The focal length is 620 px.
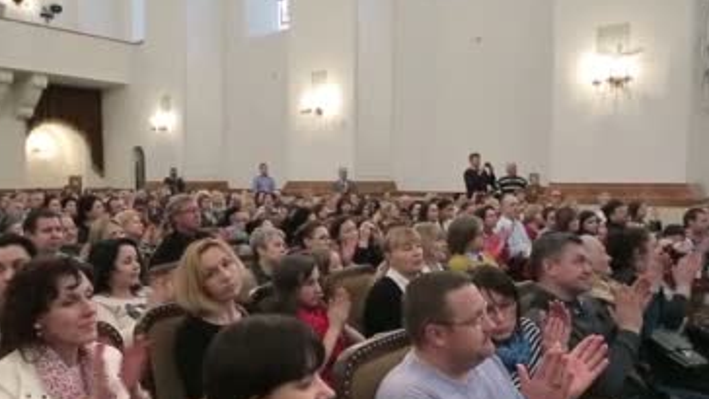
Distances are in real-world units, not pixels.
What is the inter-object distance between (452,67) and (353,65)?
69.8 inches

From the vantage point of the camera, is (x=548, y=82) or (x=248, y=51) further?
(x=248, y=51)

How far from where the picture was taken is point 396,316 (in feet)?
9.15

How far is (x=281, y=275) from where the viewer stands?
2.56 meters

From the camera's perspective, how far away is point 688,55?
26.5 feet

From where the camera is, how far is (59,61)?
47.1 feet

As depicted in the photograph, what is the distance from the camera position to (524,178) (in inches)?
409

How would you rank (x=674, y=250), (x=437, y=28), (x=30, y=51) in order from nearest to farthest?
1. (x=674, y=250)
2. (x=437, y=28)
3. (x=30, y=51)

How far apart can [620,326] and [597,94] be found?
23.5ft

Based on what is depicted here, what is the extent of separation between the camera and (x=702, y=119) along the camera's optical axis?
8.87m

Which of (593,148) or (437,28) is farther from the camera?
(437,28)

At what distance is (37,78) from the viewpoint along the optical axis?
14156 millimetres

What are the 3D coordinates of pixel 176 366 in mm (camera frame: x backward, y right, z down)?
(-2113, -614, 577)

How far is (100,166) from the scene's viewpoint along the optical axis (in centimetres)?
1662

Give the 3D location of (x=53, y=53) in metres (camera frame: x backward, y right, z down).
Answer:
(-14.25, -6.85, -3.31)

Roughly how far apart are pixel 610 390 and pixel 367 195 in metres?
8.91

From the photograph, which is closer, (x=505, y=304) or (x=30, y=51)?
(x=505, y=304)

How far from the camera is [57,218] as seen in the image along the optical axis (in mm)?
3498

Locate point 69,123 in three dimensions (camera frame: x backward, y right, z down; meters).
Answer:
(-15.92, -7.29, -1.93)

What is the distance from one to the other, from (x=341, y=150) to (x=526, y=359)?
31.3ft

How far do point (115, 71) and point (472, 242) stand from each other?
13.9 meters

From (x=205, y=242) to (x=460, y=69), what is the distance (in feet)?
31.2

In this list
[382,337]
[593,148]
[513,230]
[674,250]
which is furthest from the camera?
[593,148]
